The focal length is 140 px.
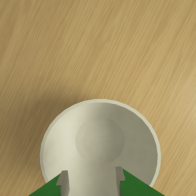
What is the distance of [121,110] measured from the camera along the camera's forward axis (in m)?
0.15

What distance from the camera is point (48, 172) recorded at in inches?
5.43

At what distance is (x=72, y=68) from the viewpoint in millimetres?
171

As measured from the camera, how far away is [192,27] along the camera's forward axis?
166 millimetres

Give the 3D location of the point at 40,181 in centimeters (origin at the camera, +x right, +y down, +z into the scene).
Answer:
(-7.5, 10.9, 18.4)

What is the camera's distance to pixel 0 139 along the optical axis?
179mm

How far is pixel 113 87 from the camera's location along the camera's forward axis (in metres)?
0.17

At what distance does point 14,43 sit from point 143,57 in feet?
0.51

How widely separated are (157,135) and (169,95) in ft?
0.17

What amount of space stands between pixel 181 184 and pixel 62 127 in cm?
17.1

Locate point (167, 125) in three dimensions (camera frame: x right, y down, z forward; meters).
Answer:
(0.087, 0.034, 0.176)

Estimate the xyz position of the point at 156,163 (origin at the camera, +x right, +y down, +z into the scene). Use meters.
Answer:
(0.055, 0.062, 0.133)

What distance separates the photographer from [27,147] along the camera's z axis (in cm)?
18.0

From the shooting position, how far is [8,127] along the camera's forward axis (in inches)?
7.00

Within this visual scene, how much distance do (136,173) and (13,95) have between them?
17.1 cm

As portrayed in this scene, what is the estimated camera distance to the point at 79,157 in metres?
0.17
